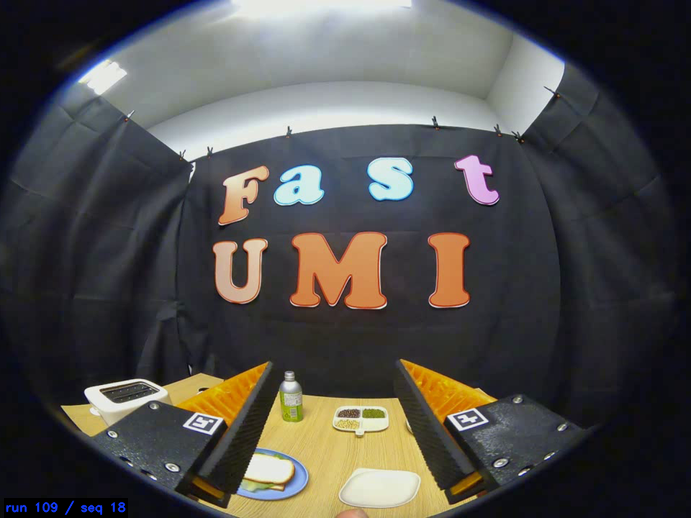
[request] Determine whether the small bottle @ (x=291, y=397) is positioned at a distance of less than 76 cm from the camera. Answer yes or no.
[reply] yes
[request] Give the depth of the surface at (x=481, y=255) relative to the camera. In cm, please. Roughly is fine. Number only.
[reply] 81
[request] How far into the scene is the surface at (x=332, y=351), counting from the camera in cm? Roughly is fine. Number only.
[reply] 84
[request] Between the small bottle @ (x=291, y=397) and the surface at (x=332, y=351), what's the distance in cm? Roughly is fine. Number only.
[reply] 34
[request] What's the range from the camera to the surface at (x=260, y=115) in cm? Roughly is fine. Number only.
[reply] 135
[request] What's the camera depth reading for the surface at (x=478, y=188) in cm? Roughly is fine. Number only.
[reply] 86
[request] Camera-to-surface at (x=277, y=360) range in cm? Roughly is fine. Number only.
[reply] 88
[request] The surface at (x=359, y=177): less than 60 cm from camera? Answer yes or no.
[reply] no
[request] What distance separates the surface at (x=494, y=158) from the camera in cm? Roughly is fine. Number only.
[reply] 87
